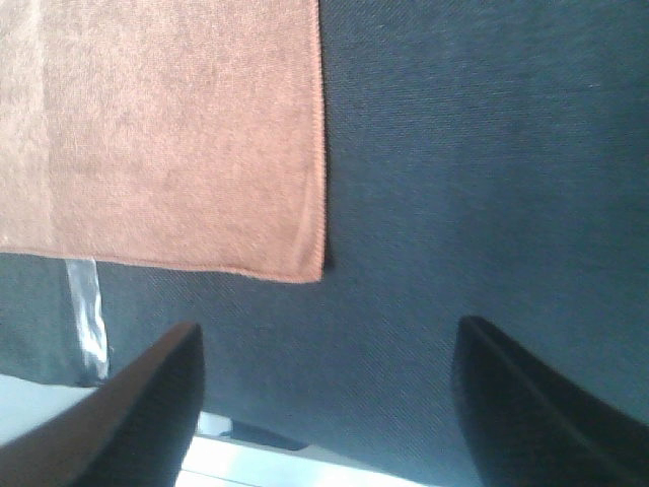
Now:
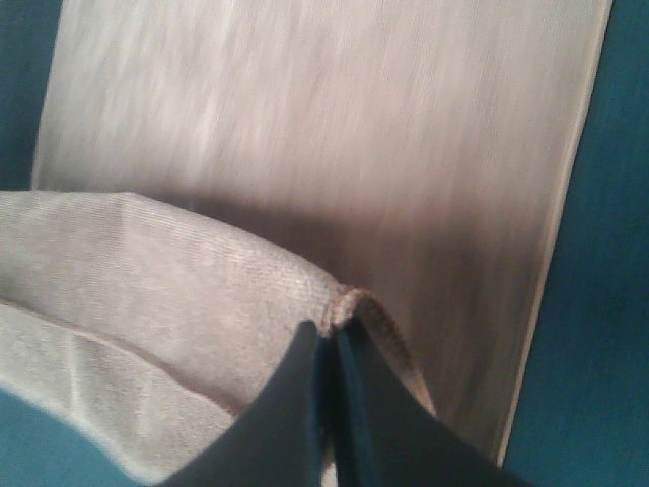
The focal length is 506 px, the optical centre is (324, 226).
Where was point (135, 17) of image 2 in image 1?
out of view
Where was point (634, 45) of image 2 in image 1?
out of view
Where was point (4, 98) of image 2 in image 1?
out of view
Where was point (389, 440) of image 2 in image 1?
on the gripper
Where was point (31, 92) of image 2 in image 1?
out of view
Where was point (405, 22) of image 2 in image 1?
out of view
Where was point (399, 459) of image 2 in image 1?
on the gripper
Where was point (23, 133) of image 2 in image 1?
out of view
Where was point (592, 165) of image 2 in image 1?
out of view
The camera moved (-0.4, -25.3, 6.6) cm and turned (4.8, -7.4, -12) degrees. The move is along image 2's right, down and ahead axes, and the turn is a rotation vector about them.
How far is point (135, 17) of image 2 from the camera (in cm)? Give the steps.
Match in image 1: out of view, so can't triangulate
Depth by eye ~ 28.3 cm
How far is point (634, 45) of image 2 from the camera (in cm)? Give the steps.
Match in image 1: out of view, so can't triangulate
Depth by eye ~ 17.8 cm
